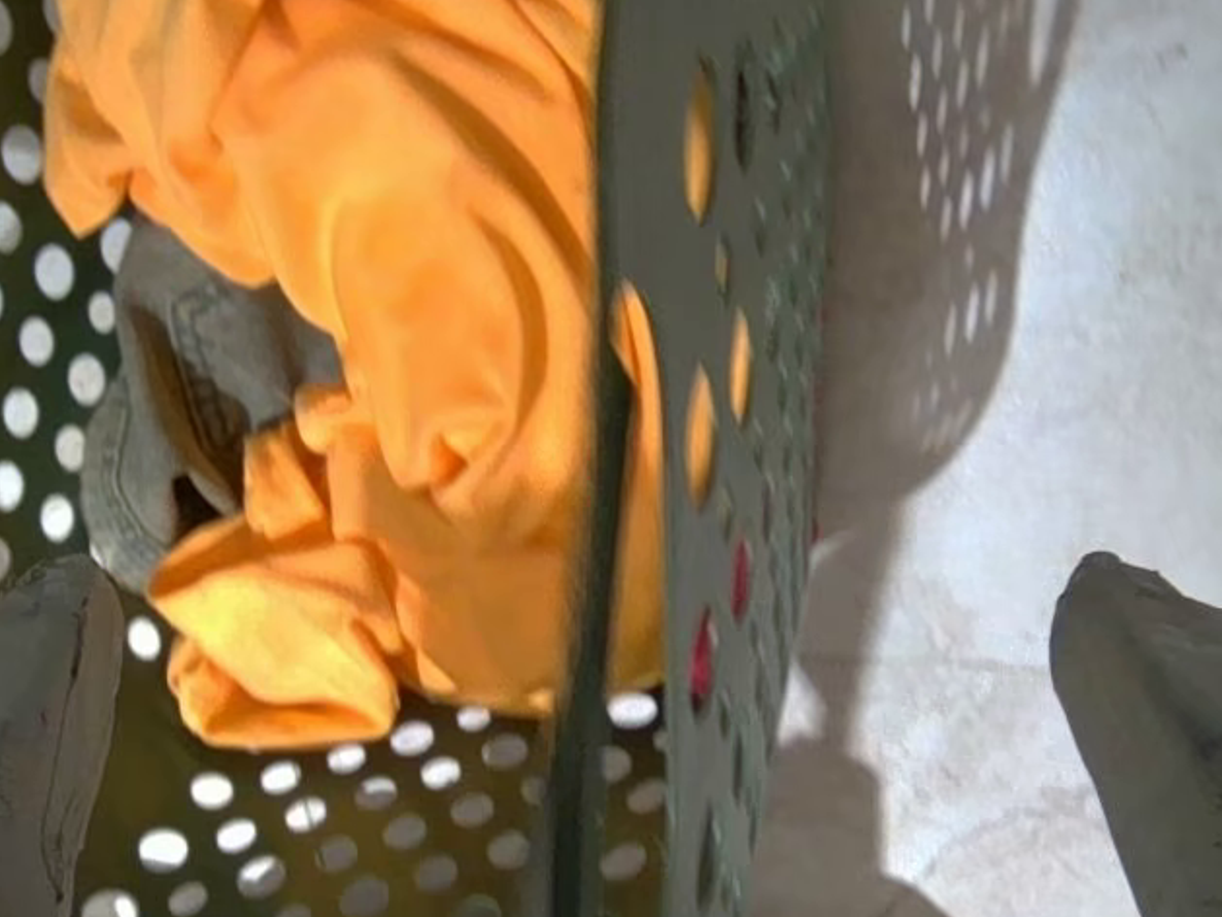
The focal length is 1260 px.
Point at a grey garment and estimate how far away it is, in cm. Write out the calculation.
Pixel: (218, 342)
Edge pixels: (82, 498), (248, 287)
Apparent size = √((248 - 82)² + (498 - 287)²) = 268 px
Actual size ≈ 9.5 cm
Distance = focal length × actual size / apparent size = 1260 × 9.5 / 268 = 44.7 cm
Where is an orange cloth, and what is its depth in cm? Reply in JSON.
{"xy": [321, 100], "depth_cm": 32.4}
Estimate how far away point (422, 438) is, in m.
0.36
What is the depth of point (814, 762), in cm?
55.7
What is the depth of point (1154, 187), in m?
0.40
